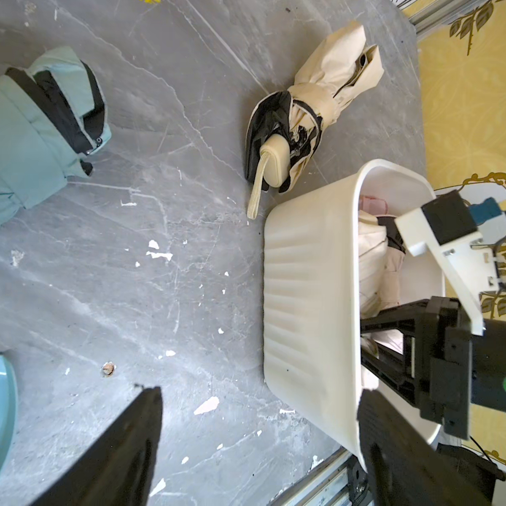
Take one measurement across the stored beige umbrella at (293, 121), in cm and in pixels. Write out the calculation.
Physical size: about 19.5 cm
Edges: (247, 180), (364, 35)
Size in pixels = sqrt((364 - 247)^2 + (180 - 35)^2) = 186 px
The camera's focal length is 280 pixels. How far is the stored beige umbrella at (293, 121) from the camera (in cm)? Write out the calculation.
Depth = focal length * physical size / size in pixels = 280 * 19.5 / 186 = 29.4 cm
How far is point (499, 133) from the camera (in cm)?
57.1
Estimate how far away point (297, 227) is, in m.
0.277
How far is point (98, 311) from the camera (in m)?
0.227
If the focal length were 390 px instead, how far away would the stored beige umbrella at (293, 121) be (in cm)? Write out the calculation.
Depth = focal length * physical size / size in pixels = 390 * 19.5 / 186 = 40.9 cm
